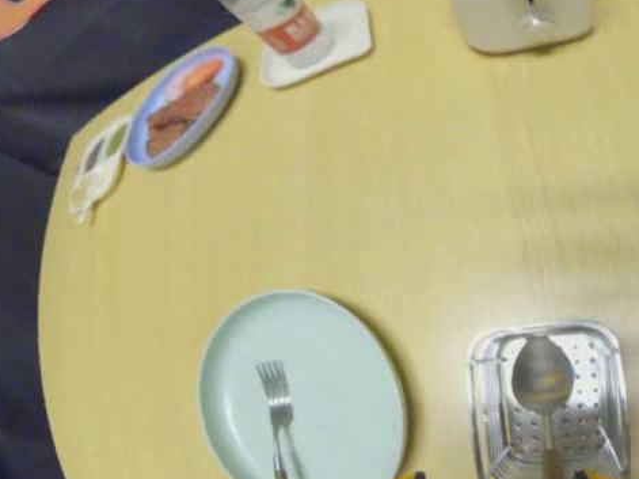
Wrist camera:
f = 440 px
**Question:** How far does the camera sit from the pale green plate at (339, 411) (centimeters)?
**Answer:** 31.5

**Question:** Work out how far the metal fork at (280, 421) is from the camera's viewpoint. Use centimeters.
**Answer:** 33.7

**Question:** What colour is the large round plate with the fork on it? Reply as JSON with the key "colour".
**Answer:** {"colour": "pale green"}

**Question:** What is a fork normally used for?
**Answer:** A fork is normally used for picking up food and eating it.

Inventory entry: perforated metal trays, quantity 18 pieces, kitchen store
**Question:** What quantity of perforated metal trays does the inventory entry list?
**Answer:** 18 pieces

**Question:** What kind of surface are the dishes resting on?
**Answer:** They are resting on a light yellowish table with a wood-like look.

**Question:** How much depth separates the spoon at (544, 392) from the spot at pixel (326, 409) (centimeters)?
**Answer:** 11.0

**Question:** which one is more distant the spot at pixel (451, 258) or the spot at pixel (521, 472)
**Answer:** spot at pixel (451, 258)

